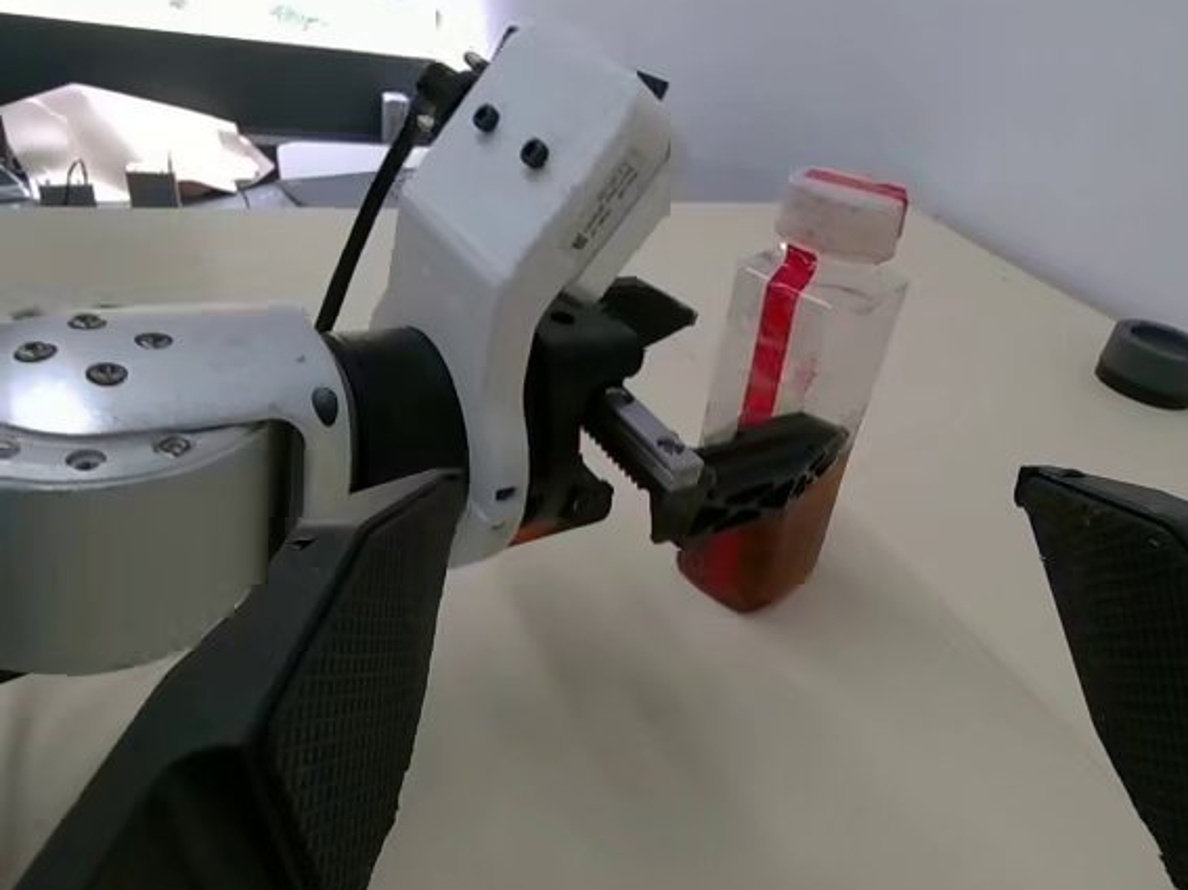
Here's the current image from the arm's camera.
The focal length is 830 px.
How long does the cap at [834, 212] measure from end to end? Report lengths in metres. Number only.
0.036

Tell me how far into the scene the cap at [834, 212] sits, measured from the camera. Report lengths in metres. Number only.
0.244

I'm curious how wide the cap at [834, 212] is. Report lengths in metres. Number only.
0.025

If I'm looking through this camera, how far away is the bottle? Report lengths in metres. Number only.
0.243

